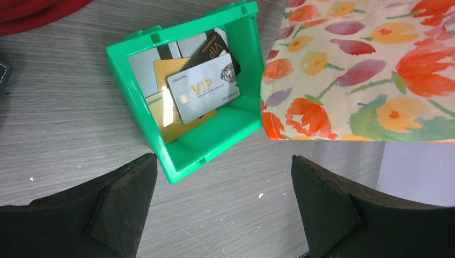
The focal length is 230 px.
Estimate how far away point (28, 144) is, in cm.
19.9
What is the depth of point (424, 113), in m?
0.146
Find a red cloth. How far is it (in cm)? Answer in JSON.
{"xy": [26, 14], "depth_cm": 16.2}
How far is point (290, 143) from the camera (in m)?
0.416
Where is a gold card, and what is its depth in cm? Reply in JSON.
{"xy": [173, 127], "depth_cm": 25.3}
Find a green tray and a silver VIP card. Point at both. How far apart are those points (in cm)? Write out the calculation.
Green tray: pixel (184, 155), depth: about 22.3 cm
Silver VIP card: pixel (204, 88), depth: about 26.3 cm
Offset across the image: about 7.3 cm
Depth offset = 26.3 - 22.3 = 4.0 cm
Distance = sqrt(offset across the image^2 + depth offset^2) = sqrt(7.3^2 + 4.0^2) = 8.3 cm
